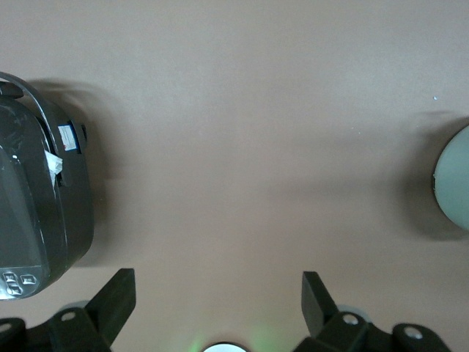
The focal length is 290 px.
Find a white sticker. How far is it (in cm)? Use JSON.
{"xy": [66, 130], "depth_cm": 50.7}
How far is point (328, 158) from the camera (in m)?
0.59
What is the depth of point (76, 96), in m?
0.57
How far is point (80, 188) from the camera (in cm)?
54.9
